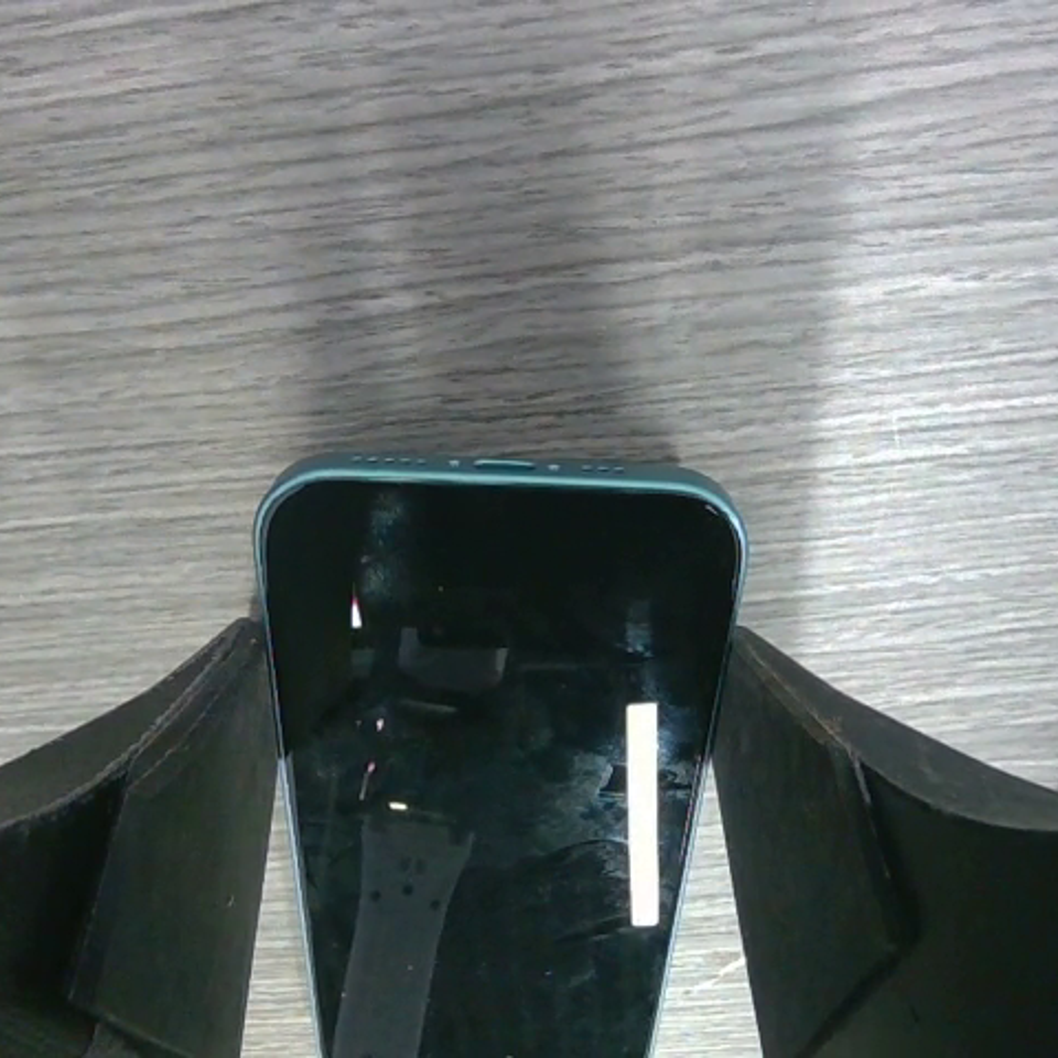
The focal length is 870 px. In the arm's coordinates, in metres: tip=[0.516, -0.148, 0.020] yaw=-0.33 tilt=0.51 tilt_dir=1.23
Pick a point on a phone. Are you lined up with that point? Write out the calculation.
Phone: pixel (501, 633)
Going straight down, the gripper lands at: (500, 639)
Offset right in the picture ≈ 0.000 m
Offset up in the picture ≈ 0.009 m
Picture right, in the arm's axes = (cos(yaw), sin(yaw)) = (cos(-0.33), sin(-0.33)) = (0.946, -0.324)
Picture up, in the arm's axes = (-sin(yaw), cos(yaw)) = (0.324, 0.946)
Move = offset right * picture right + offset up * picture up = 0.000 * (0.946, -0.324) + 0.009 * (0.324, 0.946) = (0.003, 0.009) m
Target = tip + move = (0.516, -0.148) + (0.003, 0.009) = (0.519, -0.139) m
Length of the move = sqrt(0.003^2 + 0.009^2) = 0.009 m
Lined up (within 0.02 m)? 0.009 < 0.02, so yes
